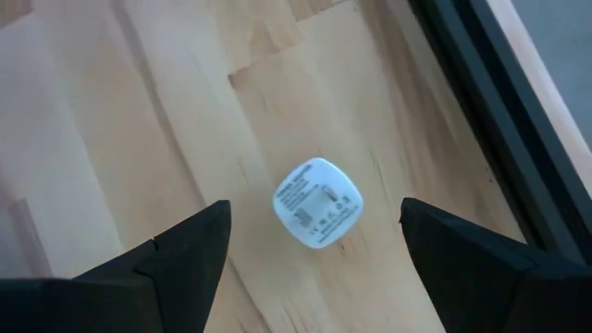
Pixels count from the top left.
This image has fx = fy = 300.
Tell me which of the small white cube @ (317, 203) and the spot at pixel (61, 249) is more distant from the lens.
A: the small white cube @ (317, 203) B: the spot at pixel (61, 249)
B
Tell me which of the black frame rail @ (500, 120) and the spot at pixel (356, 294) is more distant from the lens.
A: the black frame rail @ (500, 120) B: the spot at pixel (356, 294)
B
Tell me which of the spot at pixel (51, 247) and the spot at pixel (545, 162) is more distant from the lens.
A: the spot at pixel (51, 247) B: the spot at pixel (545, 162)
A
